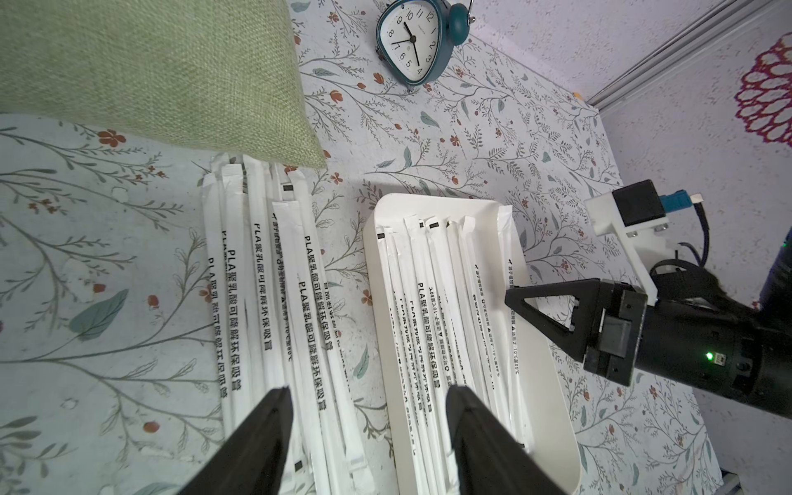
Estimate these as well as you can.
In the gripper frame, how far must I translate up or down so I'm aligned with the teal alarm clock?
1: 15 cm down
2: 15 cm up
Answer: 2
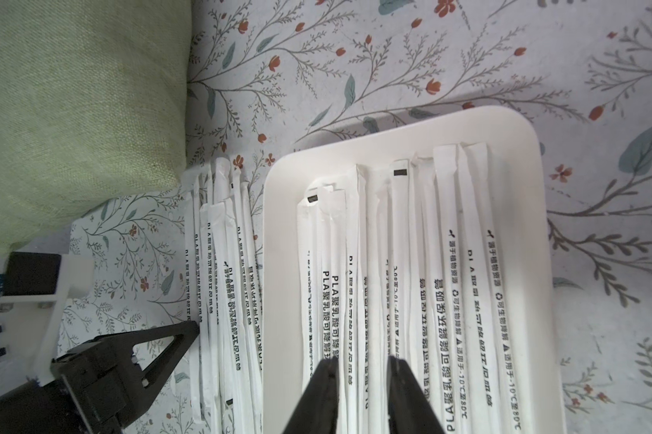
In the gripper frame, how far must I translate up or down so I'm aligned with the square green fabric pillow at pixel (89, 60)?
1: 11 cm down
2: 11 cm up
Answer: 2
